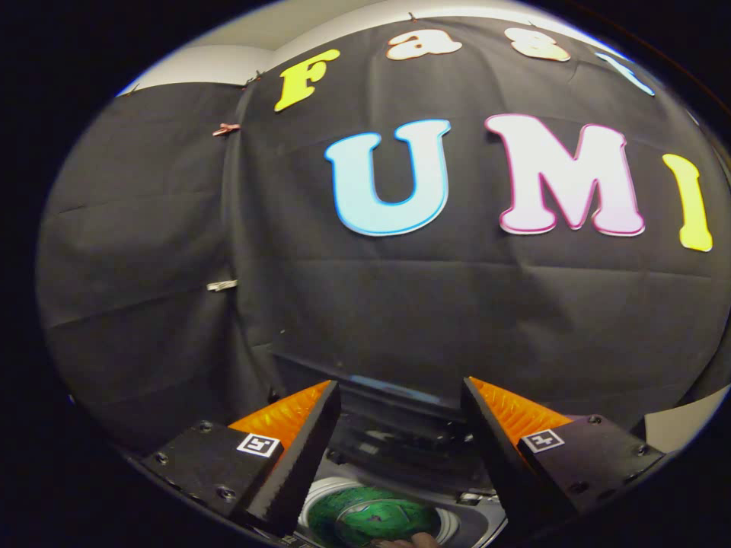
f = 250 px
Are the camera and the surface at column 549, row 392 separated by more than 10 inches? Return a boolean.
True
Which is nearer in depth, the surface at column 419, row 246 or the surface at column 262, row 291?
The surface at column 419, row 246
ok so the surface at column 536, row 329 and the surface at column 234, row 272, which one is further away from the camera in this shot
The surface at column 234, row 272
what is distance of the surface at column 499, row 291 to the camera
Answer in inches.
18.0 inches
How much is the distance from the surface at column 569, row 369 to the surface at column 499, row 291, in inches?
11.1 inches
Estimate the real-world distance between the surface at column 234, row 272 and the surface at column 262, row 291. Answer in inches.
6.2 inches
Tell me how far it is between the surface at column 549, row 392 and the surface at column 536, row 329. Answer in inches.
7.9 inches
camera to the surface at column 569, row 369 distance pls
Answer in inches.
14.9 inches
